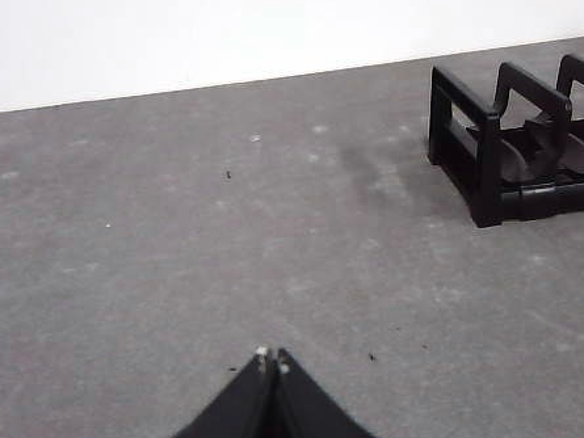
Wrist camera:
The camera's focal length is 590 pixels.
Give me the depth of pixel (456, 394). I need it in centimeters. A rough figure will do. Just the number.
28

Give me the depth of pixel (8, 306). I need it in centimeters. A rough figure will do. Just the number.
38

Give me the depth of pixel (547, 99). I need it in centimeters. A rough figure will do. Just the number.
40

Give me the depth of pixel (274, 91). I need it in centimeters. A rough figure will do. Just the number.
72

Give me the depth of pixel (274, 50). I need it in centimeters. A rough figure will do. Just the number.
76

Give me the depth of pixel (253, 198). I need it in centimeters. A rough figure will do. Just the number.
48

